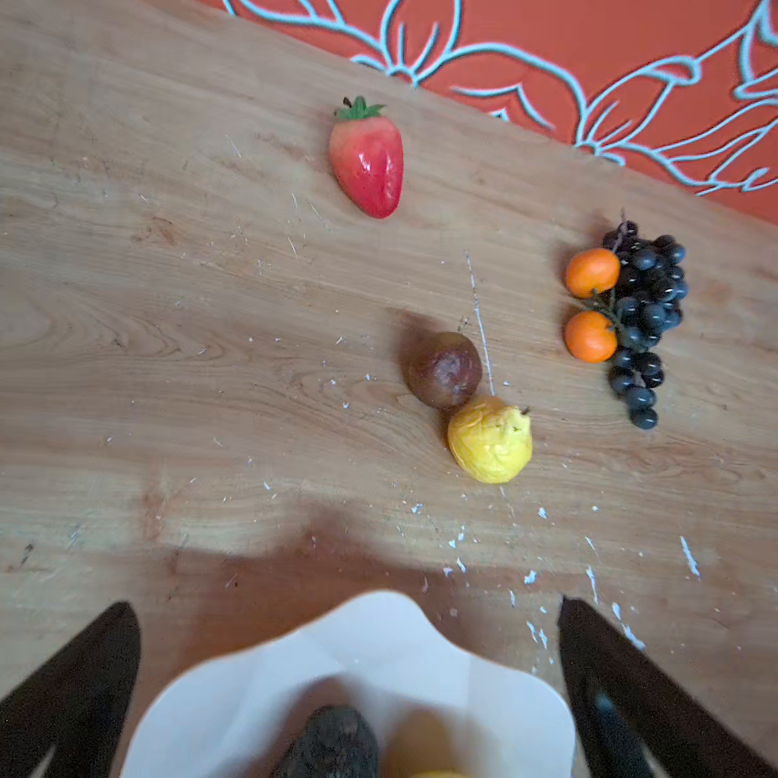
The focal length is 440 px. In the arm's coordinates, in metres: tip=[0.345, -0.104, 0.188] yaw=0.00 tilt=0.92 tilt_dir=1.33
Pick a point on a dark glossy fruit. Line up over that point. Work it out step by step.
Dark glossy fruit: at (447, 368)
Going straight down, the gripper lands at: (248, 600)
Offset right in the picture ≈ 0.114 m
Offset up in the picture ≈ 0.129 m
Picture right, in the arm's axes = (cos(yaw), sin(yaw)) = (cos(0.00), sin(0.00)) = (1.000, 0.000)
Picture up, in the arm's axes = (-sin(yaw), cos(yaw)) = (0.000, 1.000)
Move = offset right · picture right + offset up · picture up = 0.114 · (1.000, 0.000) + 0.129 · (0.000, 1.000) = (0.114, 0.129) m
Goal = tip + move = (0.345, -0.104) + (0.114, 0.129) = (0.459, 0.025) m
Distance to move = √(0.114² + 0.129²) = 0.172 m
Already lined up (within 0.02 m)? 0.172 ≥ 0.02, so no
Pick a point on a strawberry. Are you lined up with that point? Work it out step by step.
Strawberry: at (364, 144)
Going straight down, the gripper lands at: (248, 600)
Offset right in the picture ≈ 0.058 m
Offset up in the picture ≈ 0.299 m
Picture right, in the arm's axes = (cos(yaw), sin(yaw)) = (cos(0.00), sin(0.00)) = (1.000, 0.000)
Picture up, in the arm's axes = (-sin(yaw), cos(yaw)) = (0.000, 1.000)
Move = offset right · picture right + offset up · picture up = 0.058 · (1.000, 0.000) + 0.299 · (0.000, 1.000) = (0.058, 0.299) m
Goal = tip + move = (0.345, -0.104) + (0.058, 0.299) = (0.403, 0.195) m
Distance to move = √(0.058² + 0.299²) = 0.305 m
Lined up (within 0.02 m)? 0.305 ≥ 0.02, so no
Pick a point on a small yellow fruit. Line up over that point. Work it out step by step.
Small yellow fruit: at (489, 428)
Going straight down, the gripper lands at: (248, 600)
Offset right in the picture ≈ 0.140 m
Offset up in the picture ≈ 0.093 m
Picture right, in the arm's axes = (cos(yaw), sin(yaw)) = (cos(0.00), sin(0.00)) = (1.000, 0.000)
Picture up, in the arm's axes = (-sin(yaw), cos(yaw)) = (0.000, 1.000)
Move = offset right · picture right + offset up · picture up = 0.140 · (1.000, 0.000) + 0.093 · (0.000, 1.000) = (0.140, 0.093) m
Goal = tip + move = (0.345, -0.104) + (0.140, 0.093) = (0.485, -0.011) m
Distance to move = √(0.140² + 0.093²) = 0.168 m
Already lined up (within 0.02 m)? 0.168 ≥ 0.02, so no
